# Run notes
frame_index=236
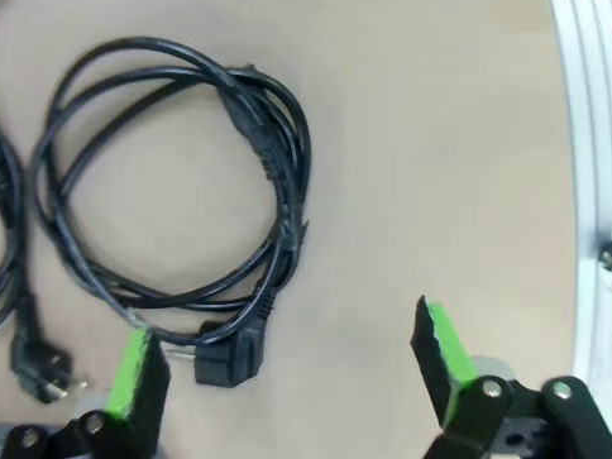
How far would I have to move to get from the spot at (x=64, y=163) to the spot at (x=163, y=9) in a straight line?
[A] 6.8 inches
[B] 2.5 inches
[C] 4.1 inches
C

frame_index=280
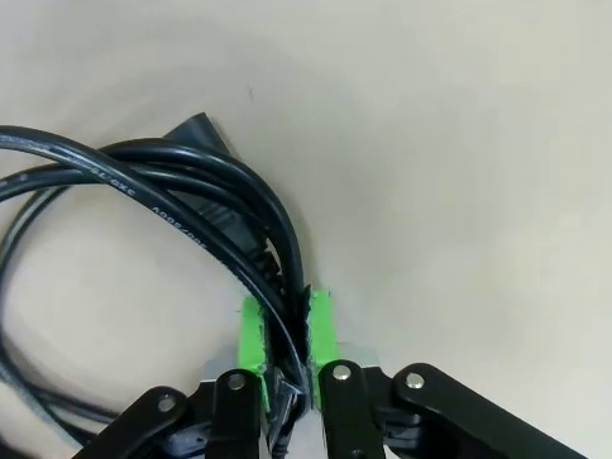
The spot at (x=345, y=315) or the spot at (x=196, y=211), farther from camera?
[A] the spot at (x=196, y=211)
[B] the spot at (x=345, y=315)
B

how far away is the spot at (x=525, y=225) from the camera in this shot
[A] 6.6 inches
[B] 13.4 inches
A

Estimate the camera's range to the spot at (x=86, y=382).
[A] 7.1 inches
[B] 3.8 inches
A

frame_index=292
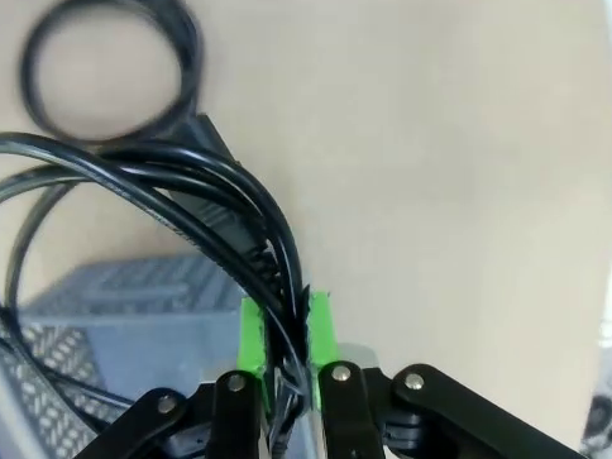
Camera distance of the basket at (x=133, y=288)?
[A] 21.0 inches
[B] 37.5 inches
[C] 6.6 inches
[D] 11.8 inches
D

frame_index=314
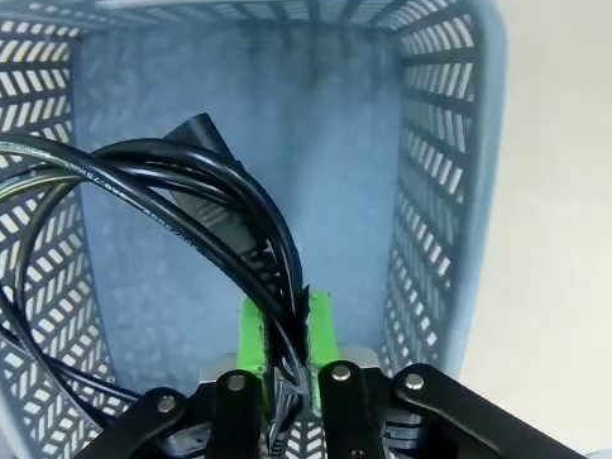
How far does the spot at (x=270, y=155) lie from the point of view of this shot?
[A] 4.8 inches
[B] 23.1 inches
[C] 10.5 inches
C

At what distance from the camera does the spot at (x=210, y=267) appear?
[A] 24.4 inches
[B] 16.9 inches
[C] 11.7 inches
C

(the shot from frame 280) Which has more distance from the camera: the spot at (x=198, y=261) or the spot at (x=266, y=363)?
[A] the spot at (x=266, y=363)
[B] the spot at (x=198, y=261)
B

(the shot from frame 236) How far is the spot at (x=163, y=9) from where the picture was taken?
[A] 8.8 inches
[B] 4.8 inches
A

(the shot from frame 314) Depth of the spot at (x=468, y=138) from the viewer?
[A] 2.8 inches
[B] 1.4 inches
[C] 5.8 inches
C

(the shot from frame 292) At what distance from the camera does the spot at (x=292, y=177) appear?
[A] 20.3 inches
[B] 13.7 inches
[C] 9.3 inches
B

